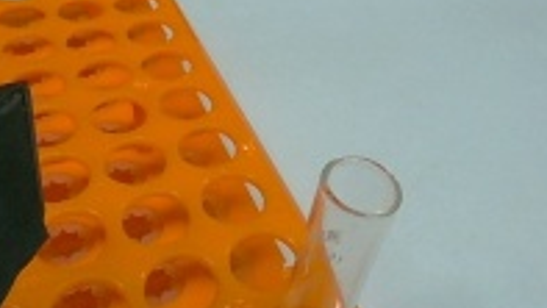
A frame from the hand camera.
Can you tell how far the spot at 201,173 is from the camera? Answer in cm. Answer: 18.5 centimetres
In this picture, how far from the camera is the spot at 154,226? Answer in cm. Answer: 17.5 centimetres
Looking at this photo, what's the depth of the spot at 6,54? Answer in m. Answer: 0.218 metres
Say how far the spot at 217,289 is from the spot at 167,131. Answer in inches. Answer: 2.4 inches
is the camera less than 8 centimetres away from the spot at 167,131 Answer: no
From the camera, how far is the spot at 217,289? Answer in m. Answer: 0.157 metres
